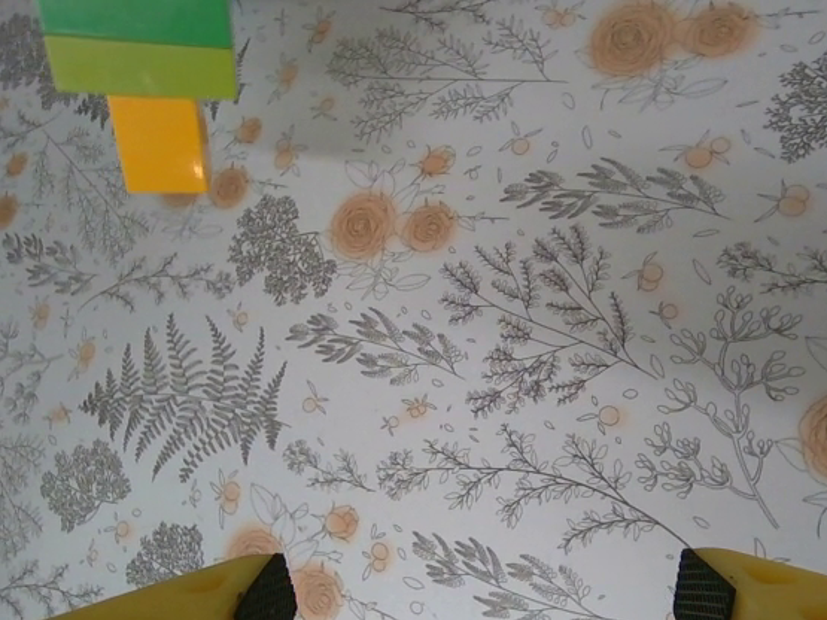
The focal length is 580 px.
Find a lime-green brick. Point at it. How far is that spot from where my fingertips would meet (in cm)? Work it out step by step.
Where the fingertips would meet: pixel (485, 579), depth ~ 9.3 cm
Lime-green brick: pixel (84, 66), depth ~ 21.0 cm
Ahead = object depth - fingertip depth = 21.0 - 9.3 = 11.7 cm
Right of the fingertips ~ -14.5 cm
Down from the fingertips ~ -14.2 cm
Total distance = sqrt(ahead**2 + right**2 + down**2) = sqrt(11.7**2 + (-14.5)**2 + (-14.2)**2) = 23.4 cm
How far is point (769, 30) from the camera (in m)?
0.276
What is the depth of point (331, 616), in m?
0.290
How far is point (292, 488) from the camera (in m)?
0.311
